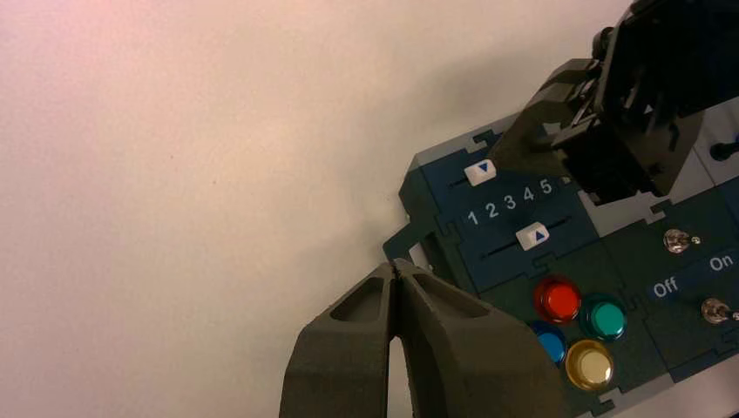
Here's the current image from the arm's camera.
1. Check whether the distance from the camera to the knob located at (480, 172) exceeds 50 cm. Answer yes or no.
no
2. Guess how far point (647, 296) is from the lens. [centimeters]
~26.5 cm
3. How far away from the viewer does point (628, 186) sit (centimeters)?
~15.2 cm
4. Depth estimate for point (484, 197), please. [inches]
~10.8 in
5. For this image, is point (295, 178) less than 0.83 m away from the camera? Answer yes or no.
yes
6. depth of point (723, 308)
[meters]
~0.261 m
